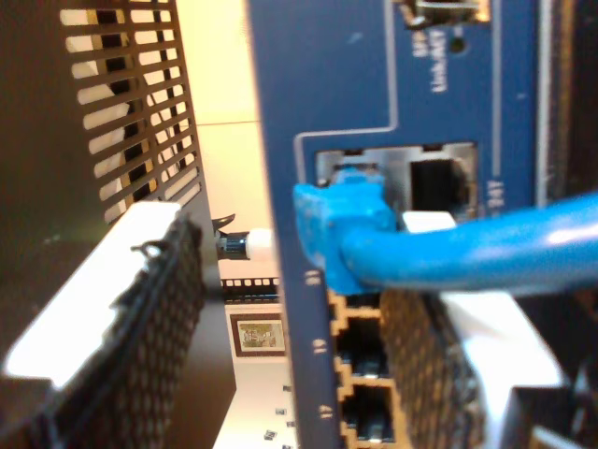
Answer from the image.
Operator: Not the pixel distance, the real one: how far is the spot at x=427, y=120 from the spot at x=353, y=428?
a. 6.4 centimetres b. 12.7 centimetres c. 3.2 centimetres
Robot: a.
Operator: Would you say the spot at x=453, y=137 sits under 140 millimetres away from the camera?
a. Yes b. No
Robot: a.
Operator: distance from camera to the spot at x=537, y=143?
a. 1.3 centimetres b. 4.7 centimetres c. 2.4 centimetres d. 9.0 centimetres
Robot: d.
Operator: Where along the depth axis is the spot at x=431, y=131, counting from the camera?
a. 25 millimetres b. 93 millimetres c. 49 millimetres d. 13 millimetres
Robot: b.
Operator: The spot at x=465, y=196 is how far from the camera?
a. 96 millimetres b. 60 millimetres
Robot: a.
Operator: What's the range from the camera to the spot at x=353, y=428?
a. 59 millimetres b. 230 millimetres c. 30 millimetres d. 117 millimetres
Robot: d.
